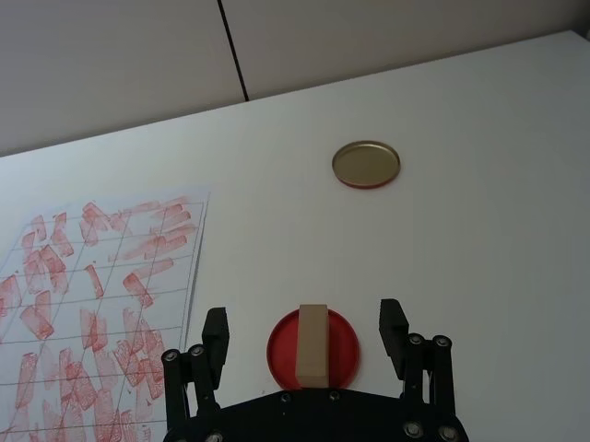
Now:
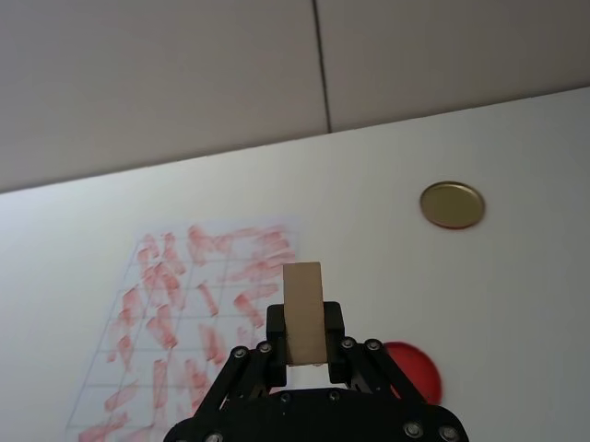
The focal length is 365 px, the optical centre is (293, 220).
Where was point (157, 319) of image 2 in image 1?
[34, 307]
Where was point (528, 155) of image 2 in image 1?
[447, 111]
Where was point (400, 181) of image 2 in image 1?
[314, 145]
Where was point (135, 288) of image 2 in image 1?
[15, 275]
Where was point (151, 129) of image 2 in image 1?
[42, 102]
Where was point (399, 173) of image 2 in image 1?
[314, 137]
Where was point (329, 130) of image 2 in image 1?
[246, 98]
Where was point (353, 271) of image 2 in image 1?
[257, 239]
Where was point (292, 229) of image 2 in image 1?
[195, 200]
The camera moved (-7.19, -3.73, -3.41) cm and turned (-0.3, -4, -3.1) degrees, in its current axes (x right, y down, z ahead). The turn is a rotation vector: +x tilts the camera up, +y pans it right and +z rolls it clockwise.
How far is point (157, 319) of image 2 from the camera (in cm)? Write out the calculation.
Same point in image 1: (34, 307)
Lens distortion: small
Without the rotation = (34, 307) rotated by (0.3, 4, 3.1) degrees = (67, 288)
Shift in x = 67 - 157 = -90 px
Pixels from centre = 67 - 293 = -226 px
Depth = (focal length * move right - pixels from centre * move ahead) / shift = (365 * (-7.19) - (-226) * (-3.41)) / (-90) = (-2624.35 - 770.66) / (-90) = -3395.01 / (-90) = 37.7 cm
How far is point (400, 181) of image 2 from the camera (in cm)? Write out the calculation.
Same point in image 1: (314, 145)
Lens distortion: small
Without the rotation = (314, 145) rotated by (0.3, 4, 3.1) degrees = (344, 144)
Shift in x = 344 - 400 = -56 px
Pixels from centre = 344 - 293 = 51 px
Depth = (focal length * move right - pixels from centre * move ahead) / shift = (365 * (-7.19) - 51 * (-3.41)) / (-56) = (-2624.35 - (-173.91)) / (-56) = -2450.44 / (-56) = 43.8 cm
